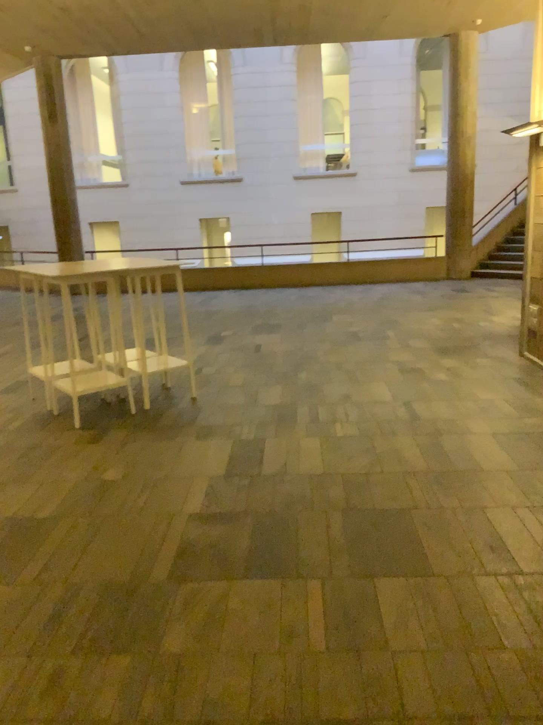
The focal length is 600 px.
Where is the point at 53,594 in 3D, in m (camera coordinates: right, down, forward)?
(-0.92, 1.02, 2.57)

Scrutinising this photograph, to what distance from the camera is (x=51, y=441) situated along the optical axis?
4.36 m

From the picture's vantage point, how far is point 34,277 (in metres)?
4.42

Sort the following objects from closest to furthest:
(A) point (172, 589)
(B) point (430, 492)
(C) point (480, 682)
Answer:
(C) point (480, 682) → (A) point (172, 589) → (B) point (430, 492)

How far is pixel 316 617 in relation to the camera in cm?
235

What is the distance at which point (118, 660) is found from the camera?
2.17 metres

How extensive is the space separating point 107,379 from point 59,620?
2634mm

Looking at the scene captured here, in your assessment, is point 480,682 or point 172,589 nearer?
point 480,682

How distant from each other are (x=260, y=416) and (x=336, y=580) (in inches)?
86.3

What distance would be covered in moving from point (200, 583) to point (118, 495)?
1.04m

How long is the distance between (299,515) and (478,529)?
878 mm

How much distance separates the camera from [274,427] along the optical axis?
444 centimetres

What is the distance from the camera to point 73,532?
307cm

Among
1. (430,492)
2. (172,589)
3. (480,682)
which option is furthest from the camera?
(430,492)

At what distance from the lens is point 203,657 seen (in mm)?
2168

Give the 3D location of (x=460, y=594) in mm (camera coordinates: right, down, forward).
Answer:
(769, 967, 2439)

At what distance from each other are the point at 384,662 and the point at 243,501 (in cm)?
137

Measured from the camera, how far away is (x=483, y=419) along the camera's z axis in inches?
173

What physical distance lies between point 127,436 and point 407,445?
198cm

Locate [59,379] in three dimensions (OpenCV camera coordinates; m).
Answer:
(-1.70, 0.20, 4.88)

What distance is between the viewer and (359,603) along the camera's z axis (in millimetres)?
2418
